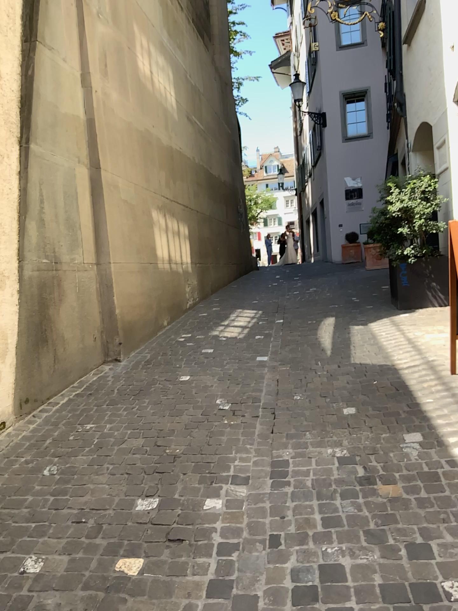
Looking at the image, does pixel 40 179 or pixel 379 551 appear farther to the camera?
pixel 40 179

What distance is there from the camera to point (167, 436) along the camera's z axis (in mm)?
3232

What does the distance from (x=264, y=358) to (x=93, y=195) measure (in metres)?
2.24

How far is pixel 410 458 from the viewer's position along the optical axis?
105 inches

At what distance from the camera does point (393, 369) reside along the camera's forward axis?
4016 mm

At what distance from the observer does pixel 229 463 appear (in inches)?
112

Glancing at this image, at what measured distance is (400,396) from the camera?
11.4 ft

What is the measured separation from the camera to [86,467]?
2891mm

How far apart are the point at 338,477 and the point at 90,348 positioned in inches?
113

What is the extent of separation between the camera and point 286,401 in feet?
12.1

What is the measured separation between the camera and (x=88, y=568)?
82.3 inches

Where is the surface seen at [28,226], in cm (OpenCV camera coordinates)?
(-151, -58, 383)

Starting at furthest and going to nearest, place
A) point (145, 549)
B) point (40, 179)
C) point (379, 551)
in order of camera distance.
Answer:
point (40, 179), point (145, 549), point (379, 551)

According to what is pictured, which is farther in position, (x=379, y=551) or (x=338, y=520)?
(x=338, y=520)

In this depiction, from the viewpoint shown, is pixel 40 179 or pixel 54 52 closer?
pixel 40 179

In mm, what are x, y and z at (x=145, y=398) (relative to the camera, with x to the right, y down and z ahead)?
(-645, 724, 3912)

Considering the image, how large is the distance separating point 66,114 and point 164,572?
3.87 m

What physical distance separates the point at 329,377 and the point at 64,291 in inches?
90.8

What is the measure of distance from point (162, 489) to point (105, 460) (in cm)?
51

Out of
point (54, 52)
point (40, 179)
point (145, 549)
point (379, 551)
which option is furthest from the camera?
point (54, 52)

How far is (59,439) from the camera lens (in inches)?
129

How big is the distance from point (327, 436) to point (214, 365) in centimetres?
179

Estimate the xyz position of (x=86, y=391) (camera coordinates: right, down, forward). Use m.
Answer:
(-1.17, 0.71, 4.16)
